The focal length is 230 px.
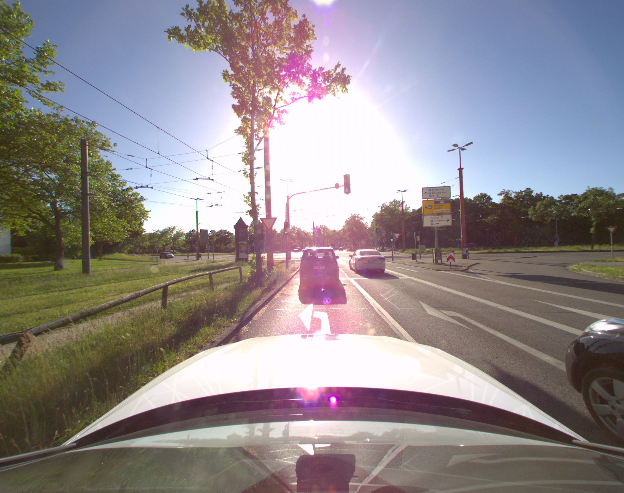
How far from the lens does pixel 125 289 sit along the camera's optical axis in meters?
9.23

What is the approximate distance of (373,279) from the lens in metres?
11.1

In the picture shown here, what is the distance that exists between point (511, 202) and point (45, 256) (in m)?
90.0

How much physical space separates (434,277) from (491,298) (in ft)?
15.4

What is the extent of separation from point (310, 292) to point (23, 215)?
3879 cm

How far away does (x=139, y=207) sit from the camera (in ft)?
83.2

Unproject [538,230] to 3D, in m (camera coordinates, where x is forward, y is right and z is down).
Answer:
(54.68, 51.99, -3.26)

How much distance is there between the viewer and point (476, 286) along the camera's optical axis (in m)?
8.80

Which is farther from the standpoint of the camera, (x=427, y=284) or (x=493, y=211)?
(x=493, y=211)

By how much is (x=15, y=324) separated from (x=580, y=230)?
78.4 meters

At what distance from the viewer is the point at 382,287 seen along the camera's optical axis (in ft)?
29.7

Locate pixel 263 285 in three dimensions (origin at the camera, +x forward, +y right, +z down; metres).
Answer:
(9.02, -2.03, 1.52)

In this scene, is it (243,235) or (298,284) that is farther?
(243,235)

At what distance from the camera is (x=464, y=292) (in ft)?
24.8

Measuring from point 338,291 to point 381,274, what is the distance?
5493 mm

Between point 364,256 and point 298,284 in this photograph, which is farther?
point 364,256

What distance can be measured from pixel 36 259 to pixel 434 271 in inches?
2149

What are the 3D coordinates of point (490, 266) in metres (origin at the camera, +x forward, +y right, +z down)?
(16.49, 12.31, 1.46)

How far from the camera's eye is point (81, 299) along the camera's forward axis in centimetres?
736

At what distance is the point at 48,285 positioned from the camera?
9.83 metres

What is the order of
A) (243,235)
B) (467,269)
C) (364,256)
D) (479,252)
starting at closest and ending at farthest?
(364,256), (467,269), (243,235), (479,252)

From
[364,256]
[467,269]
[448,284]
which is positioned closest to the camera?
[448,284]

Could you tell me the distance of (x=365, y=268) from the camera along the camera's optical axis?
13.4 m
